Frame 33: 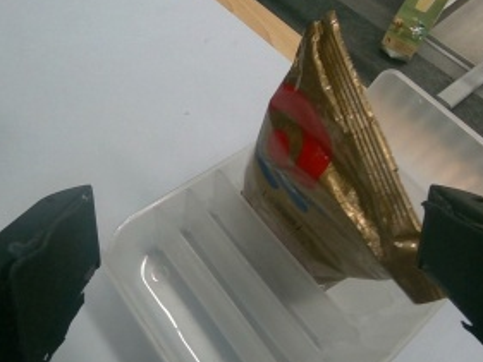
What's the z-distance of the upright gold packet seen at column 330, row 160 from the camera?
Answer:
5.0in
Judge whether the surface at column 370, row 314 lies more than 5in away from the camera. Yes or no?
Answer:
yes
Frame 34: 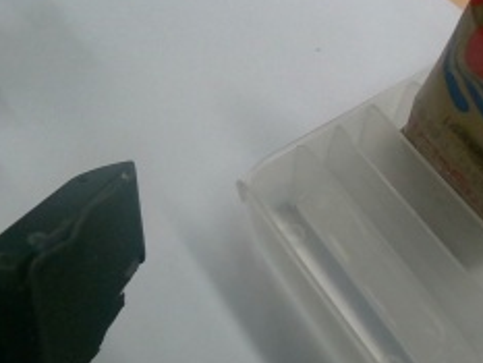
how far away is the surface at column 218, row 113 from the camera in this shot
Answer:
12.2in
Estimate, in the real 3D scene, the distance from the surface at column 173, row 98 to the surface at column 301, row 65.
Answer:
3.8in
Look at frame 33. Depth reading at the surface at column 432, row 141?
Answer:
10.8in
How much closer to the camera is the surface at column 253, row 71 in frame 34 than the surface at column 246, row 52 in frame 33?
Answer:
2.6in
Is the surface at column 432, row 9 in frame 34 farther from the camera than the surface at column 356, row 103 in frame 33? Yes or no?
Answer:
yes
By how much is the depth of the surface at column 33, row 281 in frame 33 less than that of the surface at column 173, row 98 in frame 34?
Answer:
9.9in
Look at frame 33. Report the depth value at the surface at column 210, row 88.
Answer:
14.2in
